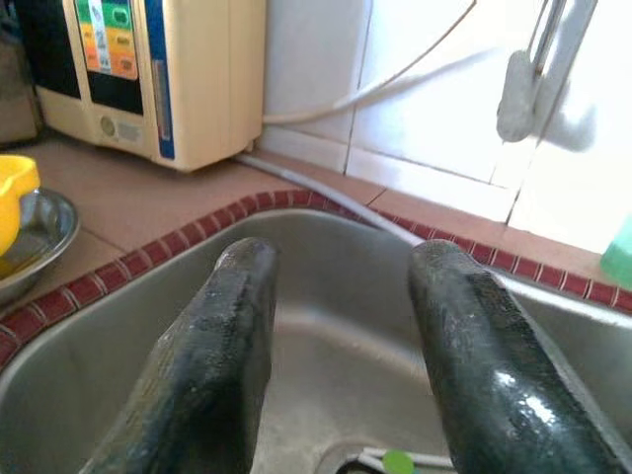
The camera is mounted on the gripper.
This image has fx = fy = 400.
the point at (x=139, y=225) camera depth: 13 inches
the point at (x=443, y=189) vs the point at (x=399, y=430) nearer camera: the point at (x=399, y=430)
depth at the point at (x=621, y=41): 13 inches
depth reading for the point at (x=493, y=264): 14 inches
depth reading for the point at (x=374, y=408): 15 inches
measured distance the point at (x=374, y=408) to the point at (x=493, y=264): 7 inches
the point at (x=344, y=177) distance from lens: 19 inches
